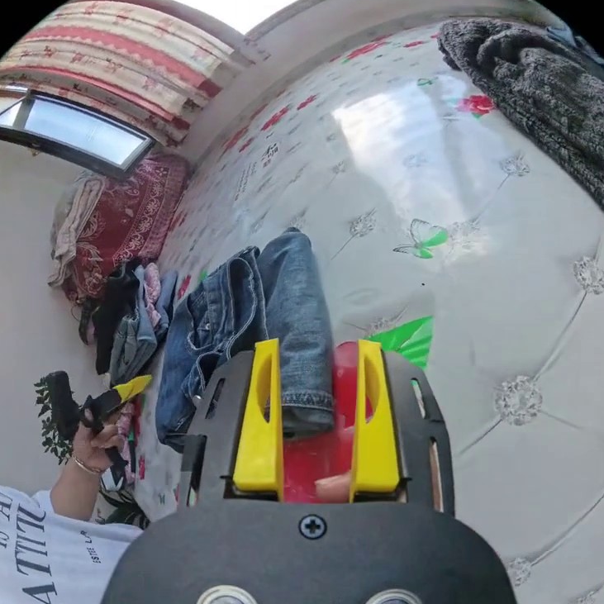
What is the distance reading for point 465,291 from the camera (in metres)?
0.184

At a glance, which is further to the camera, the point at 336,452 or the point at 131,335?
the point at 131,335

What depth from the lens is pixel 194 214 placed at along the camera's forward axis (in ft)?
3.292

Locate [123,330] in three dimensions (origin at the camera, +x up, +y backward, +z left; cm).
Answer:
(-6.2, -58.5, 54.2)

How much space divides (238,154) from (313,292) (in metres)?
0.984

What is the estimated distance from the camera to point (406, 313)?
21.5cm

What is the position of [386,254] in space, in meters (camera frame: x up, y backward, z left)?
(0.056, -0.258, -0.095)

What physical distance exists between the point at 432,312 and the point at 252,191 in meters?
0.582

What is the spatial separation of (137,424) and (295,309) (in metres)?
0.871

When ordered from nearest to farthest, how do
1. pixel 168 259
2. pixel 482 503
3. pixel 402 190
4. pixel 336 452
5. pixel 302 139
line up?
pixel 482 503
pixel 336 452
pixel 402 190
pixel 302 139
pixel 168 259

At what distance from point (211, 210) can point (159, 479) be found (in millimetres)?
916

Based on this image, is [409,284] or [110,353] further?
[110,353]

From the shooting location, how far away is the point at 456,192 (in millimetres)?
226

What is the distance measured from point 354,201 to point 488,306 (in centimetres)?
23.6

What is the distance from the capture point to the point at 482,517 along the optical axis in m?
0.091

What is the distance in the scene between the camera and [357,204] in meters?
0.322

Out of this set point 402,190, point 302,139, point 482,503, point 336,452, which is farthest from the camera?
point 302,139

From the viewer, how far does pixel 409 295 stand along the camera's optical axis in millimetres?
220

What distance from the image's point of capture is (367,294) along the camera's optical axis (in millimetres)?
253

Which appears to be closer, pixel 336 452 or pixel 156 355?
pixel 336 452

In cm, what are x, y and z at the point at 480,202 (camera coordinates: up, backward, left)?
(11.8, -20.3, -19.1)

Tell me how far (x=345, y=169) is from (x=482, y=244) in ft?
0.892

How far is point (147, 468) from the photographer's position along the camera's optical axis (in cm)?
51.9
